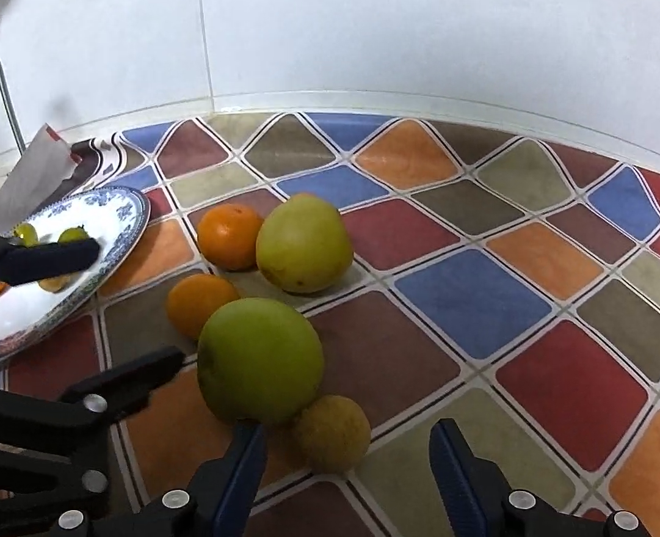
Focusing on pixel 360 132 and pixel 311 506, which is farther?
pixel 360 132

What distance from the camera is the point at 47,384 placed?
15.8 centimetres

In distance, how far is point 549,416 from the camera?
0.446ft

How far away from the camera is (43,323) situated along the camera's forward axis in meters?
0.178

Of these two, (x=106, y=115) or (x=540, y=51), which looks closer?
(x=540, y=51)

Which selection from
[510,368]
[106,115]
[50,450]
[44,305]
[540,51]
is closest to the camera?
[50,450]

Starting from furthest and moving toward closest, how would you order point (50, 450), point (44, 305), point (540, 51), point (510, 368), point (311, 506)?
1. point (540, 51)
2. point (44, 305)
3. point (510, 368)
4. point (311, 506)
5. point (50, 450)

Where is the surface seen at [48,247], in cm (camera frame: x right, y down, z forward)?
(-13.3, -1.6, 14.2)

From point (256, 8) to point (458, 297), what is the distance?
1.039 ft

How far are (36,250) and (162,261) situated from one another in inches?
4.01

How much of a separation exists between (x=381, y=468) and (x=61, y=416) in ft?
0.372

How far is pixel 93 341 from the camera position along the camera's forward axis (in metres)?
0.181

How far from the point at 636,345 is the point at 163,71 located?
0.477 m

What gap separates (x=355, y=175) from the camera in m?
0.317

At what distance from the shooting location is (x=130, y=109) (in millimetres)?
376

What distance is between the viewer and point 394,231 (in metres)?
0.247

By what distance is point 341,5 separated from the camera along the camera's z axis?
282mm

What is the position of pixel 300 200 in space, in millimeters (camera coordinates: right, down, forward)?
(-15, -35, 191)

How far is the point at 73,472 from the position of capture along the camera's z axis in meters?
0.076

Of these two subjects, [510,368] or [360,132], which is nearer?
[510,368]

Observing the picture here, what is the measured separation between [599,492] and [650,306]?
0.495 ft

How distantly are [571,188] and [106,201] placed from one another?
0.422 metres

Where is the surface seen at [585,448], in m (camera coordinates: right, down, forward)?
(0.111, 0.073, 0.121)
